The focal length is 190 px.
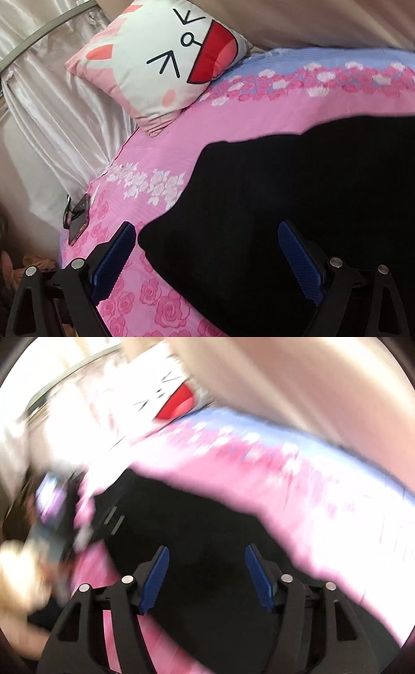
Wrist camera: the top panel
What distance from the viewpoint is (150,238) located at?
201 mm

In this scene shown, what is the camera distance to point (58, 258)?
0.374m

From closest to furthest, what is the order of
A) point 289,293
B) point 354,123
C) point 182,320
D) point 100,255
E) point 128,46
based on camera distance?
point 100,255 → point 289,293 → point 182,320 → point 354,123 → point 128,46

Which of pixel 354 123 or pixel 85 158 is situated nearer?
pixel 354 123

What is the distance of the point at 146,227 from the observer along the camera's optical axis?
8.55 inches

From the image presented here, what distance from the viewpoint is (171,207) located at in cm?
23.0

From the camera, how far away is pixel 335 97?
21.2cm

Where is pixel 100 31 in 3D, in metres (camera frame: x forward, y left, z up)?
(0.344, 0.283, 0.362)

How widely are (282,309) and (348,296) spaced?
0.070 meters

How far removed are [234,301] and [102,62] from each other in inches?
19.32

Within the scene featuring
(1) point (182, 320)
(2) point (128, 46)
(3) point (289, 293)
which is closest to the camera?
(3) point (289, 293)

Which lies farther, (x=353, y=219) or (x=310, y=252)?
(x=353, y=219)

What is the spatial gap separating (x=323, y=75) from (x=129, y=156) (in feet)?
1.480

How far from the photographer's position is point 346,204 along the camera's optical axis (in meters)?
0.118

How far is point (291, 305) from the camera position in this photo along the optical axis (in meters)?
0.093

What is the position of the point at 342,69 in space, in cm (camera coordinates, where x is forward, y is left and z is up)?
(24.4, -24.4, 18.1)

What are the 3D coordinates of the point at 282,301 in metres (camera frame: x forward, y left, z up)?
(0.098, -0.051, -0.090)

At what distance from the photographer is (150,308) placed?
14.4cm

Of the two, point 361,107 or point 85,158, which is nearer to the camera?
point 361,107

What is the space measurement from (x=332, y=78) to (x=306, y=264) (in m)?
0.310

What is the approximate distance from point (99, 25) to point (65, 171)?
450 millimetres

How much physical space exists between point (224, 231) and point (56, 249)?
53.0cm

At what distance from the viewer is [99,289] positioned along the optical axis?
60mm
